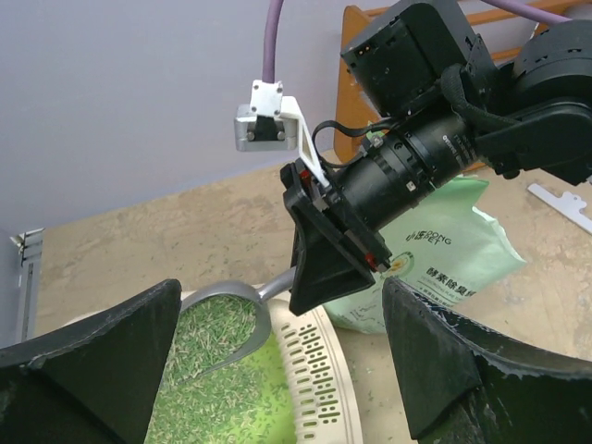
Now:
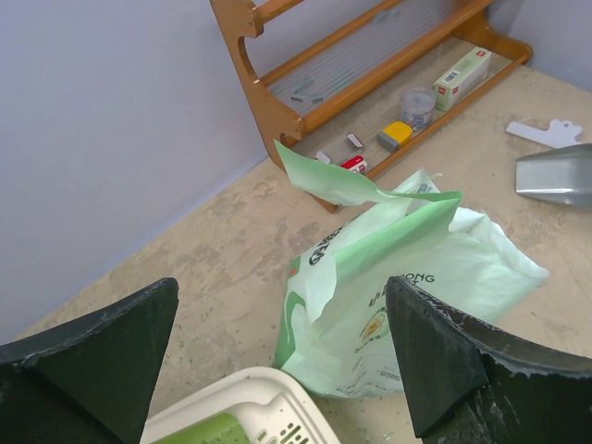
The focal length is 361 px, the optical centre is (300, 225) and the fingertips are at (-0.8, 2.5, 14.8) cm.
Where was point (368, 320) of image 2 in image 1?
[392, 259]
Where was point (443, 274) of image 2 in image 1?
[458, 241]
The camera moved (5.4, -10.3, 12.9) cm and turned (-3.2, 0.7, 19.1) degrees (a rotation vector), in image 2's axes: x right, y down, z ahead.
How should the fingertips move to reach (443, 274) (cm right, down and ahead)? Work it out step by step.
Match in image 1: (458, 241)
Lens distortion: small
Without the rotation = (458, 241) rotated by (3.2, -0.7, -19.1) degrees = (447, 169)
Shift in y = 169 - 274 = -105 px
Pixels from centre = 169 - 225 = -56 px
Depth = (focal length * move down - pixels from centre * move ahead) / shift = (361 * (-10.3) - (-56) * 12.9) / (-105) = (-3718.3 - (-722.4)) / (-105) = -2995.9 / (-105) = 28.5 cm
Right of the camera = (x - centre x) * depth / focal length = (443 - 300) * 28.5 / 361 = 11.3 cm
Down from the camera = (y - centre y) * depth / focal length = (274 - 225) * 28.5 / 361 = 3.9 cm
Offset = (right, down, depth) - fingertips = (11.3, 3.9, 28.5) - (-0.8, 2.5, 14.8) = (12.1, 1.4, 13.7) cm
Between the fingers? no
